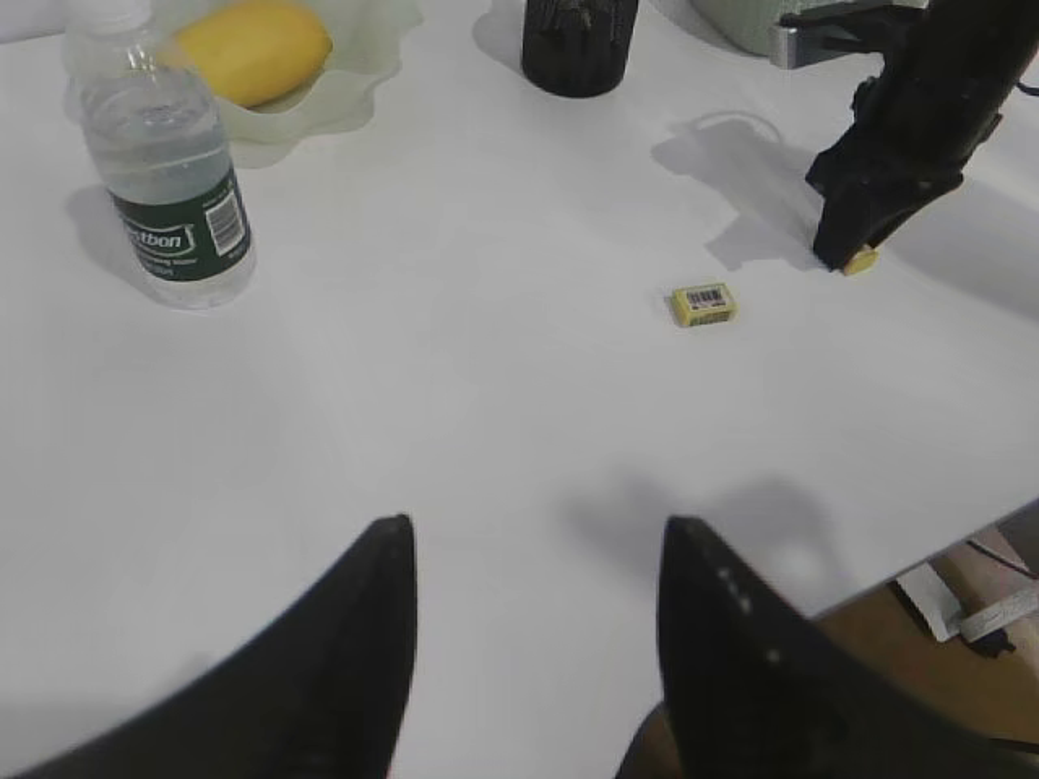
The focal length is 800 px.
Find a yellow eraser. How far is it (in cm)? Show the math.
Pixel: (708, 304)
Edge pixels: (674, 309), (734, 300)
Span in pixels = sqrt((734 - 674)^2 + (309 - 300)^2) = 61 px
Actual span: about 3.4 cm
Depth = focal length * actual span / span in pixels = 800 * 3.4 / 61 = 44.6 cm
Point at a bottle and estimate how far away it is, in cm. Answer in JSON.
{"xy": [153, 130], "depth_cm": 35.0}
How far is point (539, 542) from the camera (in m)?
0.363
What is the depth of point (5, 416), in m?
0.380
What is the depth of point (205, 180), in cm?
37.4
